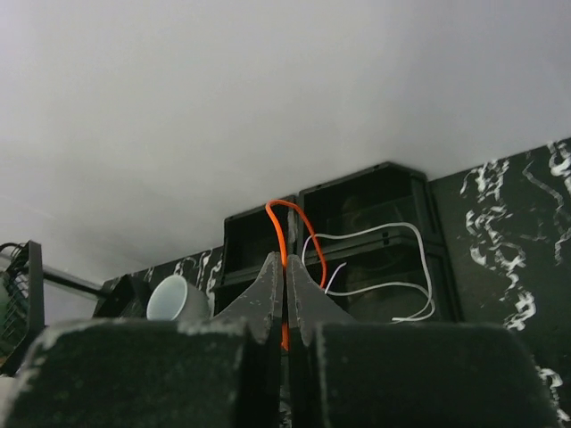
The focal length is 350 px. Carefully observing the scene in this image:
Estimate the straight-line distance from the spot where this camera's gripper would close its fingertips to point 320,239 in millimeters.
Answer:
381

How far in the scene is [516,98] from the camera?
399 mm

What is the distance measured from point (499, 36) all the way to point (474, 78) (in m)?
0.047

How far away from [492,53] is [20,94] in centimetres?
53.0

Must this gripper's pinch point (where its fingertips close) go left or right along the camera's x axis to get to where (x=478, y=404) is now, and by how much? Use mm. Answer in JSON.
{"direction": "right", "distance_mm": 18}

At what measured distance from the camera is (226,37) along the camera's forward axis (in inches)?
13.74

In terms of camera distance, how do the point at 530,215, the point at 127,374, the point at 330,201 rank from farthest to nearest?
the point at 330,201 > the point at 530,215 > the point at 127,374

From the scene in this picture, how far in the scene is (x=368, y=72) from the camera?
1.238ft

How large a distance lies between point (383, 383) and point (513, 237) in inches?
18.35

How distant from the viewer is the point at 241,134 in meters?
0.452

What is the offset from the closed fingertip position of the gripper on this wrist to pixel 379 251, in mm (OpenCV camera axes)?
(112, 22, 277)

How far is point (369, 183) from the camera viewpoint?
0.505 m

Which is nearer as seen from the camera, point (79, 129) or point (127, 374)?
point (127, 374)

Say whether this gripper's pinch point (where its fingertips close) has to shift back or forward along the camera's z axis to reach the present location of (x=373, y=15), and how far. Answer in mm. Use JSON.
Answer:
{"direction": "forward", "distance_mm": 179}

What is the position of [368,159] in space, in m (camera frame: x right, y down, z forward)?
(0.110, -0.081, 0.484)

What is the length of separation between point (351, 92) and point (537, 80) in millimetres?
202

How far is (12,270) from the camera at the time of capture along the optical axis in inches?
19.80

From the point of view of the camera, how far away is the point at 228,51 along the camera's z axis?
1.183 ft

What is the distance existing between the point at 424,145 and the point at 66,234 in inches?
25.99

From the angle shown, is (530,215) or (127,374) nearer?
(127,374)

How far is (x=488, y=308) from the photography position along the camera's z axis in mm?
392

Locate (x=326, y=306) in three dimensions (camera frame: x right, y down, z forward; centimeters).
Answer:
(1.0, 2.3, 9.0)

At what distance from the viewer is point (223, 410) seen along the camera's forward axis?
3.1 centimetres

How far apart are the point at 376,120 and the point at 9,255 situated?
2.093 feet

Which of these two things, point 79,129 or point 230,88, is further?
point 79,129

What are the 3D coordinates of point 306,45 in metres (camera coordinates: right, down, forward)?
(0.018, -0.175, 0.354)

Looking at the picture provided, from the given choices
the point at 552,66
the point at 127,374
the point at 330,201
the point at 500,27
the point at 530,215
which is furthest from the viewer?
the point at 330,201
